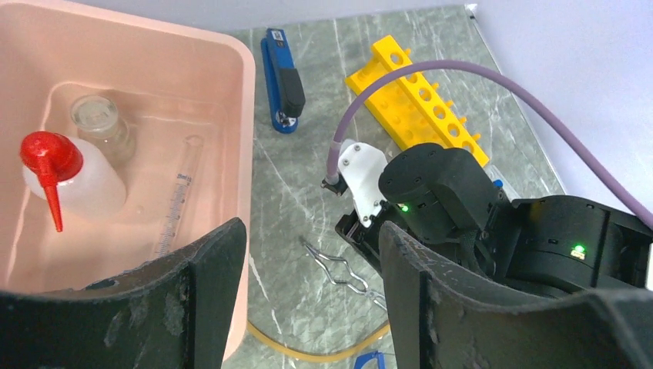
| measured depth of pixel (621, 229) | 21 cm. |
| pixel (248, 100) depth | 31 cm. |
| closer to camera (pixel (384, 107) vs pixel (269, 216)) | Pixel (269, 216). |
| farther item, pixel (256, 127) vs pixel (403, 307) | Pixel (256, 127). |
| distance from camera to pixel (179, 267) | 9 cm. |
